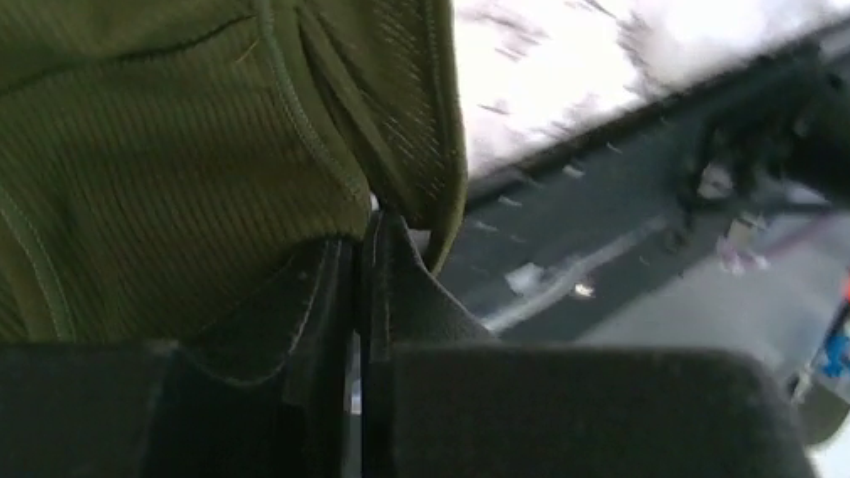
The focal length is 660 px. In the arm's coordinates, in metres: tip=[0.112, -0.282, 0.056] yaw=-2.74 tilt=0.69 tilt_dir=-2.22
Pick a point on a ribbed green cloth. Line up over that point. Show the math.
Ribbed green cloth: pixel (148, 7)
Spot straight below the gripper: (335, 200)
Error right in the image ~ -0.027 m
Error up in the image ~ 0.046 m
Image right, in the arm's axes = (cos(yaw), sin(yaw)) = (cos(-2.74), sin(-2.74)) = (-0.920, -0.391)
Image up, in the arm's axes = (-sin(yaw), cos(yaw)) = (0.391, -0.920)
Move = error right * image right + error up * image up = -0.027 * (-0.920, -0.391) + 0.046 * (0.391, -0.920) = (0.043, -0.032) m
Goal = tip + move = (0.112, -0.282) + (0.043, -0.032) = (0.155, -0.314) m
Distance to move = sqrt(0.043**2 + (-0.032)**2) = 0.054 m
Already lined up (within 0.02 m)? 0.054 >= 0.02, so no
